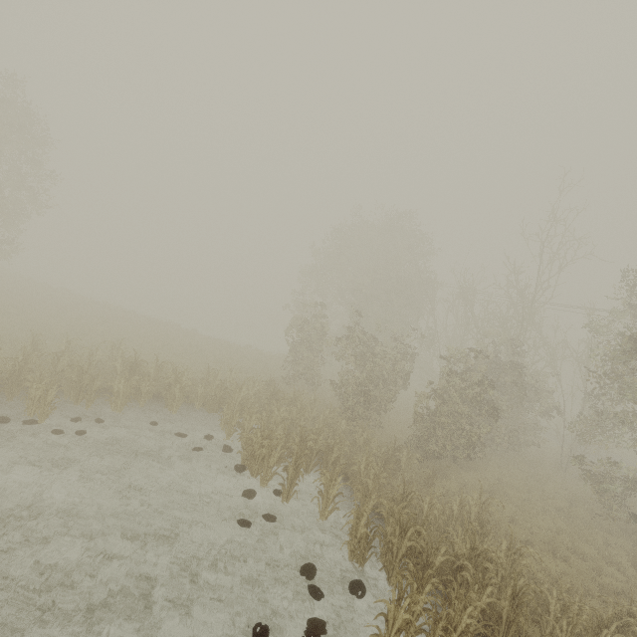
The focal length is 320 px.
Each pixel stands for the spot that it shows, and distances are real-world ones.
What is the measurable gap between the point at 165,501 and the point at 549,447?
1084 inches

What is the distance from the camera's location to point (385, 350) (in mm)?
17703

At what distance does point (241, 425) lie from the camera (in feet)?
45.9

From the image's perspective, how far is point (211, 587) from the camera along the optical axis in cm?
686

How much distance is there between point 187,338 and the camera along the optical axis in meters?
24.7

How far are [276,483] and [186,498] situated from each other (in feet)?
9.92

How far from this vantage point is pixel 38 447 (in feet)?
30.8

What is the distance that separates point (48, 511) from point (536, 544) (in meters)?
14.5

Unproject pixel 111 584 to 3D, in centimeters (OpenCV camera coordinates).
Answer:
(-411, 530, 634)

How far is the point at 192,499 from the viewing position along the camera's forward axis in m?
9.19

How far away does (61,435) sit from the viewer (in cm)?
1018

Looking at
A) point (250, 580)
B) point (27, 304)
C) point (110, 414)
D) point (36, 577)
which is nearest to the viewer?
point (36, 577)

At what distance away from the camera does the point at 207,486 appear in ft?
32.4

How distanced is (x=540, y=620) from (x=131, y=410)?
46.9 ft

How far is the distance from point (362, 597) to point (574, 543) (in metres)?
9.12

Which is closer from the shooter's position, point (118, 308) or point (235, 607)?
point (235, 607)

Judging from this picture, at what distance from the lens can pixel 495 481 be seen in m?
15.3

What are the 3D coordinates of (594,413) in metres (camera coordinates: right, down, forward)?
(13.60, 4.68, 15.69)

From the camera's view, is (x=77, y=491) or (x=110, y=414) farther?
(x=110, y=414)

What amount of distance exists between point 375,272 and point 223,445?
2163cm

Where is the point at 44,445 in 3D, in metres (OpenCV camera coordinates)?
(-8.21, 3.80, 9.53)

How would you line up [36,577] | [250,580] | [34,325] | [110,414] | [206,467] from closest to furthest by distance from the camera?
[36,577] → [250,580] → [206,467] → [110,414] → [34,325]

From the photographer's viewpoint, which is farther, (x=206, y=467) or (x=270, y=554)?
(x=206, y=467)
